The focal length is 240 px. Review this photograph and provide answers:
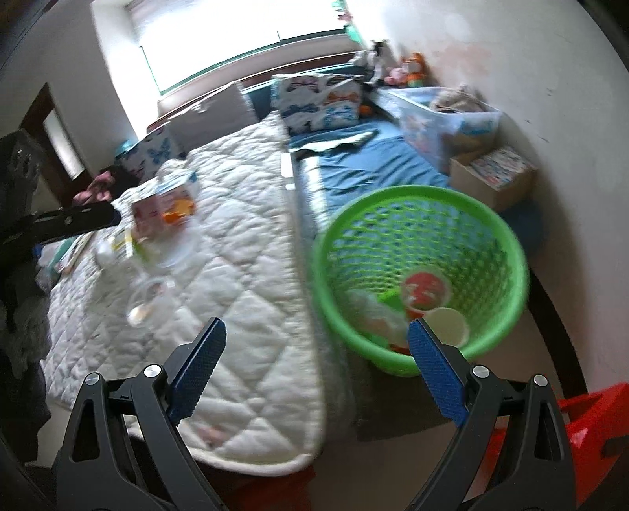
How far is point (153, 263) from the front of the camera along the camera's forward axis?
317 mm

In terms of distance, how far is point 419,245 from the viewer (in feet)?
1.331

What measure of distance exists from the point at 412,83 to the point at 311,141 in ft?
2.191

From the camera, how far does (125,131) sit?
140.5cm

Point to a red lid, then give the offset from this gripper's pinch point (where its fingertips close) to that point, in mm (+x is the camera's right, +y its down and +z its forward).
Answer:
(425, 291), offset (193, 31, 271)

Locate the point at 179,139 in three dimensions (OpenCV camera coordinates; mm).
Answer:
(-1009, -837, 1431)

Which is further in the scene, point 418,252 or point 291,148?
point 291,148

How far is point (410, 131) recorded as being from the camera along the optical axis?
0.901m

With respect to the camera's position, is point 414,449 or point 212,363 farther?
point 414,449

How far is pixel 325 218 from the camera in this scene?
2.562ft

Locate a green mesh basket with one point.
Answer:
(491, 235)

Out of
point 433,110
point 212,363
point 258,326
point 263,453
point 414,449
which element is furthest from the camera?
point 433,110

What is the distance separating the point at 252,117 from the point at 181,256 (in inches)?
57.32

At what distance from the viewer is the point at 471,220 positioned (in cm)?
30.7

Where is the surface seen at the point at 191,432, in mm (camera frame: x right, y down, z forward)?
(-108, 156, 146)

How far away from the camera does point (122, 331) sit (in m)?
0.240

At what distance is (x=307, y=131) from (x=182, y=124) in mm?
913

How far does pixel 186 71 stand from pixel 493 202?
2790 mm

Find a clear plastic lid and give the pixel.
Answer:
(149,302)

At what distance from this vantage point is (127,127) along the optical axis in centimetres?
139.2

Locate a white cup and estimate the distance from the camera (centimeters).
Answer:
(448, 326), 32.2 centimeters

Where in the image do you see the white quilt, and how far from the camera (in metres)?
(244, 235), 0.300 metres

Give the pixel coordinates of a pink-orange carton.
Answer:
(163,208)
